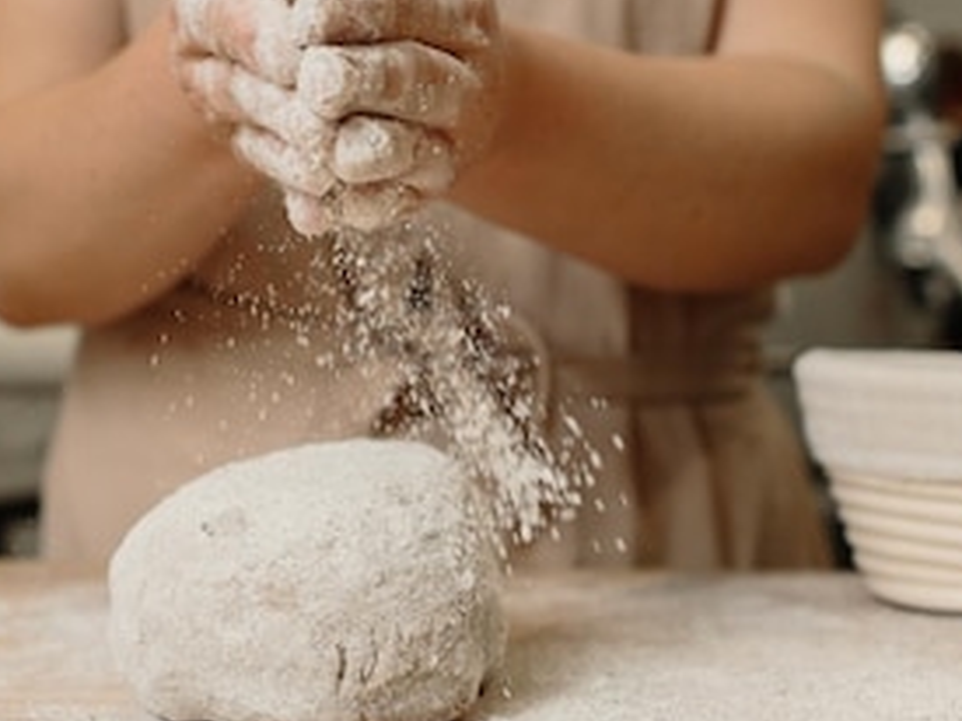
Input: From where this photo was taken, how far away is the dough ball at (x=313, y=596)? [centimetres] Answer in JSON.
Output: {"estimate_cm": 85.6}
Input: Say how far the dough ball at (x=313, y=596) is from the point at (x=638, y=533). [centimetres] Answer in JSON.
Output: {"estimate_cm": 36.4}
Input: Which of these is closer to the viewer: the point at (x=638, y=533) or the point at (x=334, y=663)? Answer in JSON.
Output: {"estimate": "point at (x=334, y=663)"}
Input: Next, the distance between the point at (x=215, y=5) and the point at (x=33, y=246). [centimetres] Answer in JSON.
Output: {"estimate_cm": 27.3}
